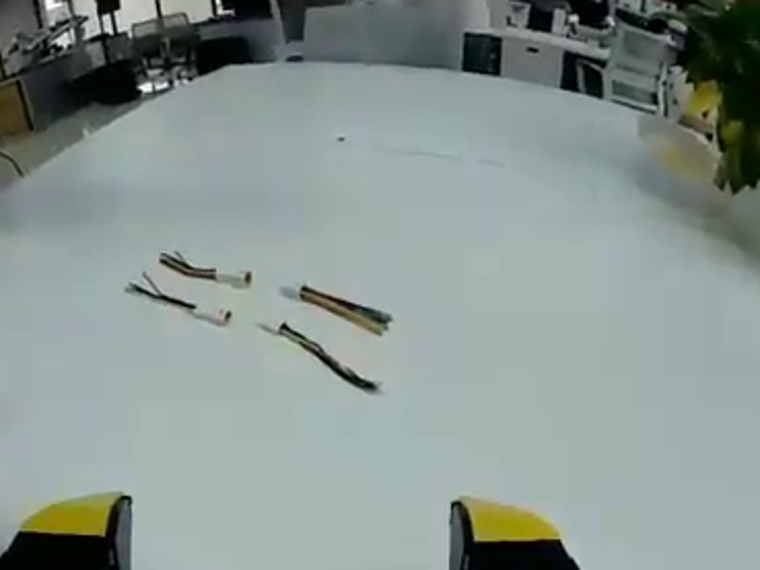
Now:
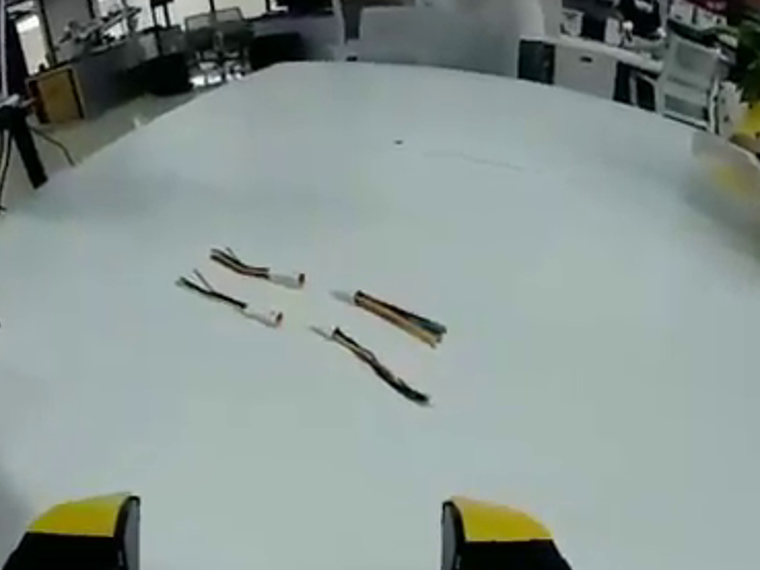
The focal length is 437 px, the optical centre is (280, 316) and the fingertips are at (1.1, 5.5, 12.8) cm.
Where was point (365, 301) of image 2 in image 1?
[311, 295]
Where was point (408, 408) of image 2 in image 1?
[359, 398]
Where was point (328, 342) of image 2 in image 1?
[275, 338]
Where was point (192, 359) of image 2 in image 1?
[145, 362]
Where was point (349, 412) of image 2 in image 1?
[300, 405]
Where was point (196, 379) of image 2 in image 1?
[150, 382]
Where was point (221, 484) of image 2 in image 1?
[183, 484]
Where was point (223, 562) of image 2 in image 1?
[197, 563]
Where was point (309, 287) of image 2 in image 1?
[256, 284]
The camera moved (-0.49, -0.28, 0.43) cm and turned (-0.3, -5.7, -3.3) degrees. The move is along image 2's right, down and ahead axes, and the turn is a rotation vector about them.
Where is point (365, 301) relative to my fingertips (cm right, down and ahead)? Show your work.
Match in image 1: (311, 295)
Lens distortion: small
Without the rotation = (311, 295) rotated by (0.3, 5.7, 3.3) degrees = (356, 296)
Parallax in x = 356 - 365 = -9 px, too small to triangulate
Depth: about 29.7 cm
Right of the camera = (x - centre x) * depth / focal length = (365 - 280) * 29.7 / 437 = 5.8 cm
Down from the camera = (y - centre y) * depth / focal length = (301 - 316) * 29.7 / 437 = -1.0 cm
Offset = (right, down, depth) - fingertips = (5.8, -1.0, 29.7) - (1.1, 5.5, 12.8) = (4.7, -6.5, 16.9) cm
Between the fingers? no
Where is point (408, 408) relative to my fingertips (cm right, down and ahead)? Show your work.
Match in image 1: (359, 398)
Lens distortion: small
Without the rotation = (359, 398) rotated by (0.3, 5.7, 3.3) degrees = (400, 403)
Parallax in x = 400 - 408 = -8 px, too small to triangulate
Depth: about 23.1 cm
Right of the camera: about 7.1 cm
Down from the camera: about 5.1 cm
Offset = (right, down, depth) - fingertips = (7.1, 5.1, 23.1) - (1.1, 5.5, 12.8) = (6.0, -0.4, 10.3) cm
Between the fingers? no
